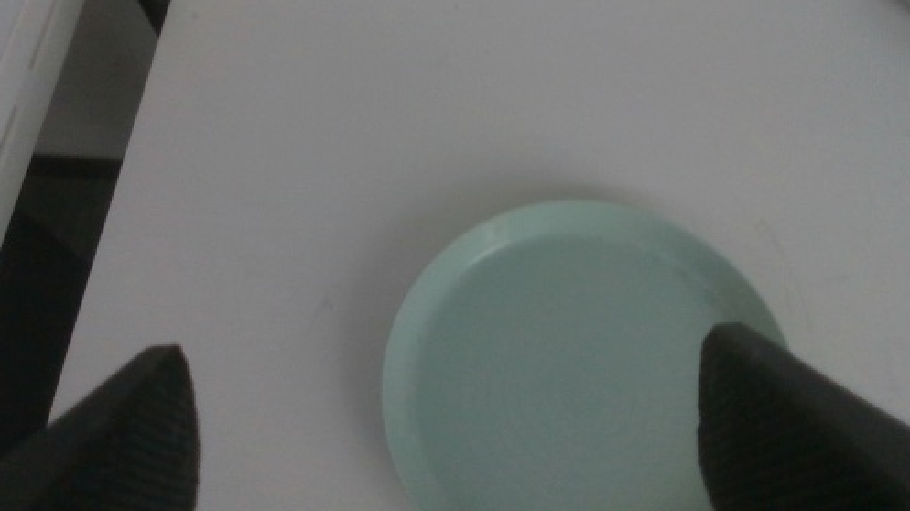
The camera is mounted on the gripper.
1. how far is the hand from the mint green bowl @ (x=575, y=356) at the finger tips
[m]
0.274 metres
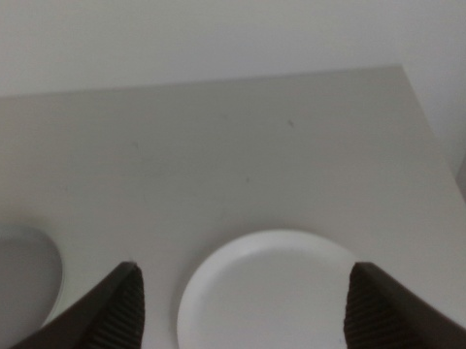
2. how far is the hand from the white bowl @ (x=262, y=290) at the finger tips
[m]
0.298 metres
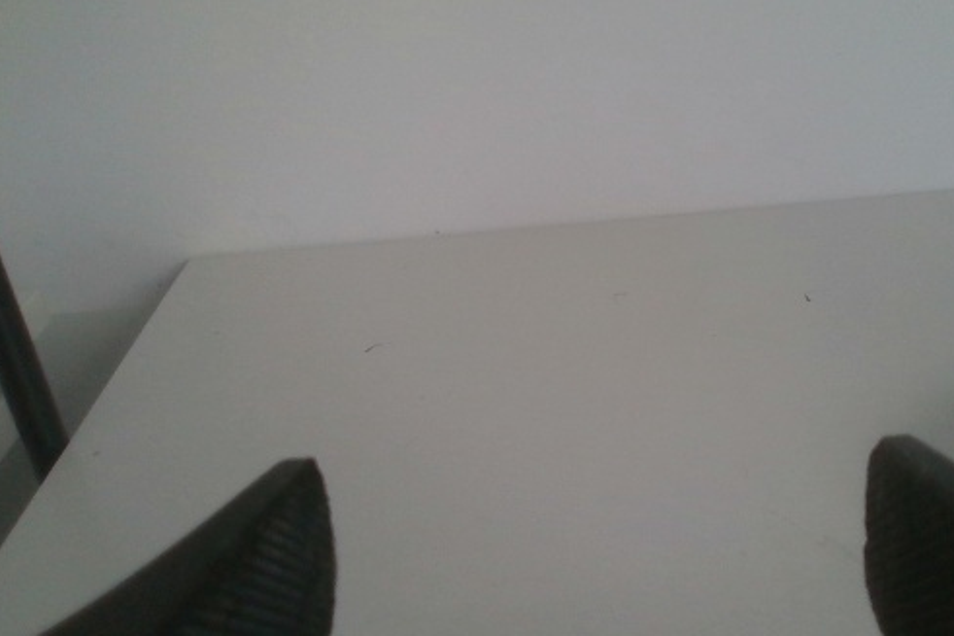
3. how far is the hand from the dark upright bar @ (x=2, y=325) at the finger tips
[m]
0.383 metres
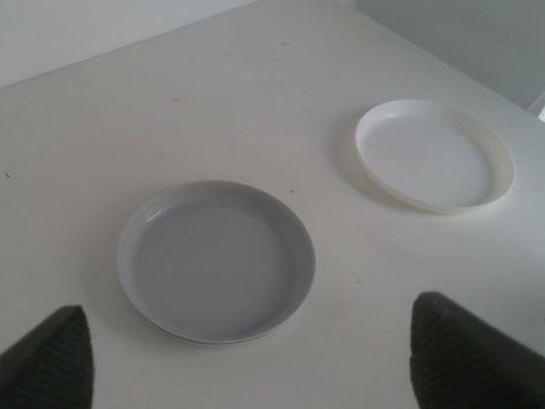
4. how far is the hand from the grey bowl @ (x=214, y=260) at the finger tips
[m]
0.383 metres
